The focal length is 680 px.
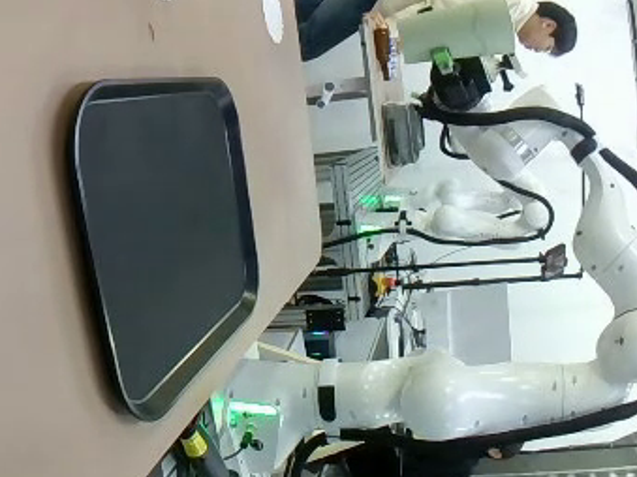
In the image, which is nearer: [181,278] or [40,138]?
[40,138]

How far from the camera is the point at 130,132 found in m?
0.529

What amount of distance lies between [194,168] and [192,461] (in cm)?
44.2

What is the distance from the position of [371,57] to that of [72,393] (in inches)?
82.09

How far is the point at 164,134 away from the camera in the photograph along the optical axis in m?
0.590

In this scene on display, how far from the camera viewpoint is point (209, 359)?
2.058 ft

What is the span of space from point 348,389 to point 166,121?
0.579m

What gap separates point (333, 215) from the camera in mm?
2482

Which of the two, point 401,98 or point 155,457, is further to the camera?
point 401,98

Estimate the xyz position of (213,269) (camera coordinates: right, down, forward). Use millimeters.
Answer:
(-106, 31, 684)

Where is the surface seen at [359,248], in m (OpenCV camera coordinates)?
(0.155, 0.037, 2.544)

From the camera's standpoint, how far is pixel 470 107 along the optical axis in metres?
1.037

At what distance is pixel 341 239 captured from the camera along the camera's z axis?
2.470 meters

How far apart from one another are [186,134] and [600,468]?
4.245 metres

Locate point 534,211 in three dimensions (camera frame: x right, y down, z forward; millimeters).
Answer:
(770, -106, 2357)

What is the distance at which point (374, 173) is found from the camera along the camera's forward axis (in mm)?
2602

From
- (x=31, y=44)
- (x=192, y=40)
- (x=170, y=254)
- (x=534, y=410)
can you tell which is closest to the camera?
(x=31, y=44)

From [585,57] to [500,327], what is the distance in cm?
161.3

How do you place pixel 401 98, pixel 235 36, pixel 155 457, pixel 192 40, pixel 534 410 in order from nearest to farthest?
pixel 155 457 → pixel 192 40 → pixel 235 36 → pixel 534 410 → pixel 401 98

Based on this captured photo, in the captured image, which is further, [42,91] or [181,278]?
[181,278]

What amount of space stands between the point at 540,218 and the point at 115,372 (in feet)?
6.938

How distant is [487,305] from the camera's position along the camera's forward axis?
2.721m

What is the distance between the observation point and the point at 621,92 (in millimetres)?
3329
